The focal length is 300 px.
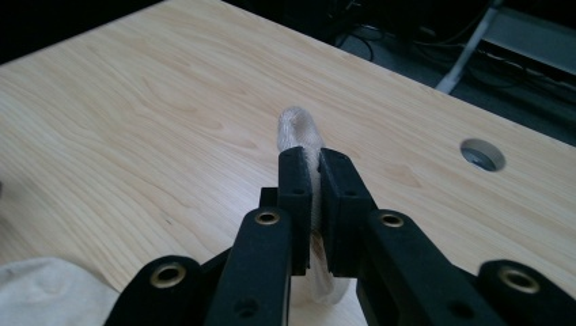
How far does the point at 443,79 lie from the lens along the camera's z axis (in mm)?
1541

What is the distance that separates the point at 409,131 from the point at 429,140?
0.083 ft

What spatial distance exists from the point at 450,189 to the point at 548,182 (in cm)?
11.6

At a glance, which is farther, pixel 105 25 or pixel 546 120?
pixel 546 120

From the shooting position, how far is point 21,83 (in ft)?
1.177

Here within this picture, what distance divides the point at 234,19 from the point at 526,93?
6.167 feet

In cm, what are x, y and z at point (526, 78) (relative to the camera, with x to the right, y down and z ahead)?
(138.7, -49.2, 170.1)

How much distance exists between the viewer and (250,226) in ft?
0.227

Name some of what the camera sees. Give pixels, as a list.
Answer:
- held sock (299, 128)

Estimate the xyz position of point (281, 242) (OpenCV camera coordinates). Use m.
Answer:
(-0.001, 0.017, 0.064)

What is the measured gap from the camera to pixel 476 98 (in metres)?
1.606

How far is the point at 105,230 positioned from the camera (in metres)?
0.250

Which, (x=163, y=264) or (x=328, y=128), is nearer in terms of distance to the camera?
(x=163, y=264)

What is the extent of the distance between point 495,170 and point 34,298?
0.439 meters

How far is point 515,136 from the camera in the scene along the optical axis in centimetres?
36.0

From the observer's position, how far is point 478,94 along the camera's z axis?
163.1 cm

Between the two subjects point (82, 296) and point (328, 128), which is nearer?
point (82, 296)

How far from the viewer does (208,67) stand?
40.4cm
